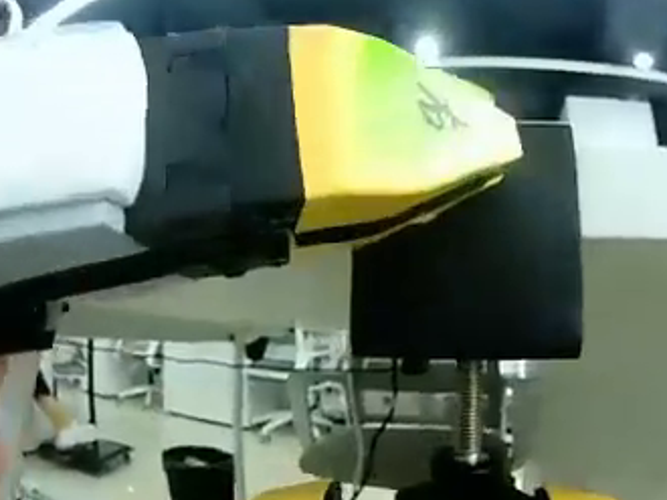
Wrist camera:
Measure the threaded screw at (475,411) to the black clamp at (465,270), straight line. Answer: 4.1 cm
What's the as-the-crow-flies distance from the point at (421,264) to the point at (168,27)? Answer: 373.2 cm
Please tell me the depth of the threaded screw at (475,411) as seen from the camera. Answer: 9.7 cm
How far into the scene is the point at (617,205), counting from the camera? Answer: 7.7 cm
As seen in the photo, which lies farther from the camera: the black clamp at (465,270) or the point at (138,19)? Answer: the point at (138,19)
